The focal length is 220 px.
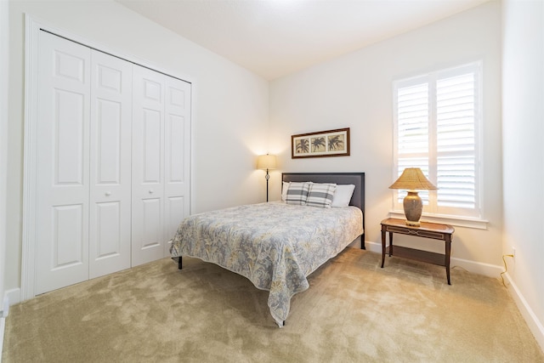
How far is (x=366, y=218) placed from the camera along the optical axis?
3.20 metres

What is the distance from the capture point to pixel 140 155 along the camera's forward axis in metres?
2.63

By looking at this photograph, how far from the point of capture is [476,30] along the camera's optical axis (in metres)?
2.43

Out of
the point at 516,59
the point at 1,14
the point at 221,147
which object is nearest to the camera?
the point at 1,14

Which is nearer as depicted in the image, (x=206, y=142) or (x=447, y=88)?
(x=447, y=88)

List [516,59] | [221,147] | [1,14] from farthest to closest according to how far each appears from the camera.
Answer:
[221,147]
[516,59]
[1,14]

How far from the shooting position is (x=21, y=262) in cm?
189

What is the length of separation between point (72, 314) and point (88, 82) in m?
2.09

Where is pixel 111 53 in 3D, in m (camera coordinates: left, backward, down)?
(1.69, -2.38, -1.36)

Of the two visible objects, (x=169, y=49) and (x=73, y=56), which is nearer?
(x=73, y=56)

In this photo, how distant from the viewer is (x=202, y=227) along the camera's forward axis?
217cm

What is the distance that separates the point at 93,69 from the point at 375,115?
11.0 feet

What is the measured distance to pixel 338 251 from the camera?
236 centimetres

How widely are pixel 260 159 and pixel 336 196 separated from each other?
1505 mm

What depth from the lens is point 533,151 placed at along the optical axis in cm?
153

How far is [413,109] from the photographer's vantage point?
2.81m

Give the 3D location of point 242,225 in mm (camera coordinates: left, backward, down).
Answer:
(259, -1985, 390)

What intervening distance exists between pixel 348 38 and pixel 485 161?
2197 mm

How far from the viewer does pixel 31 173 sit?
1.92 meters

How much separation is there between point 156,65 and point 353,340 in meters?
3.37

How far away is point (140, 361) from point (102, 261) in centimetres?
149

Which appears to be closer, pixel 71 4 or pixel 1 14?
pixel 1 14

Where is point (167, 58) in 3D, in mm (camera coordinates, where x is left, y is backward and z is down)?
(1330, -2871, -1574)
